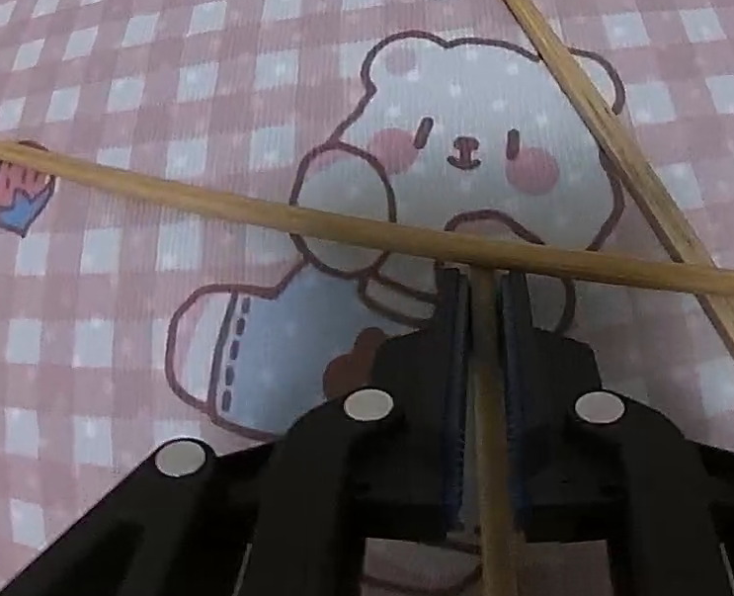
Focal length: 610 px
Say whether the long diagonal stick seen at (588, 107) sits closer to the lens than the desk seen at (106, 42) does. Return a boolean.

True

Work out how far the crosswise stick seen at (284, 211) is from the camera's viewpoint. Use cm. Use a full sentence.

The crosswise stick seen at (284, 211) is at a depth of 14.2 cm.

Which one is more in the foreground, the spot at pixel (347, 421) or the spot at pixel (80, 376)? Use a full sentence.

For the spot at pixel (347, 421) versus the spot at pixel (80, 376), closer to the camera is the spot at pixel (347, 421).

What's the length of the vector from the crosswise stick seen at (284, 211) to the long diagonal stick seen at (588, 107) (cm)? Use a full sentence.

The distance of the crosswise stick seen at (284, 211) from the long diagonal stick seen at (588, 107) is about 7.7 cm.

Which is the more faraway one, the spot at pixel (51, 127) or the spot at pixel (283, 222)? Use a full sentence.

Of the spot at pixel (51, 127) and the spot at pixel (283, 222), the one farther from the camera is the spot at pixel (51, 127).

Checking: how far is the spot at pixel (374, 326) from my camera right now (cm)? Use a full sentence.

From the look of it, the spot at pixel (374, 326) is 13.3 cm from the camera.

